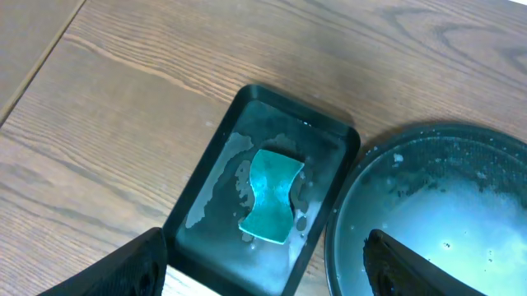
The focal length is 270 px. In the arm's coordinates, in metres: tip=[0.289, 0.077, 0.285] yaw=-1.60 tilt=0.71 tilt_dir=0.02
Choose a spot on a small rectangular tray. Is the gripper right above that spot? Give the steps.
Small rectangular tray: at (244, 265)
Spot straight below the gripper: (271, 224)
Gap right in the picture ≈ -0.037 m
Gap up in the picture ≈ -0.057 m
Picture right, in the arm's axes = (cos(yaw), sin(yaw)) = (cos(-1.60), sin(-1.60)) = (-0.029, -1.000)
Picture up, in the arm's axes = (-sin(yaw), cos(yaw)) = (1.000, -0.029)
Move = gap right · picture right + gap up · picture up = -0.037 · (-0.029, -1.000) + (-0.057) · (1.000, -0.029) = (-0.056, 0.039) m
Goal = tip + move = (0.289, 0.077) + (-0.056, 0.039) = (0.233, 0.116) m
Length of the move = √((-0.056)² + 0.039²) = 0.068 m
Lined up (within 0.02 m)? 0.068 ≥ 0.02, so no
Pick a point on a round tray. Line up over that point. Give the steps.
Round tray: at (434, 190)
Spot straight below the gripper: (271, 224)
Gap right in the picture ≈ 0.230 m
Gap up in the picture ≈ 0.049 m
Picture right, in the arm's axes = (cos(yaw), sin(yaw)) = (cos(-1.60), sin(-1.60)) = (-0.029, -1.000)
Picture up, in the arm's axes = (-sin(yaw), cos(yaw)) = (1.000, -0.029)
Move = gap right · picture right + gap up · picture up = 0.230 · (-0.029, -1.000) + 0.049 · (1.000, -0.029) = (0.042, -0.231) m
Goal = tip + move = (0.289, 0.077) + (0.042, -0.231) = (0.331, -0.154) m
Length of the move = √(0.042² + (-0.231)²) = 0.235 m
Lined up before the move (within 0.02 m)? 0.235 ≥ 0.02, so no
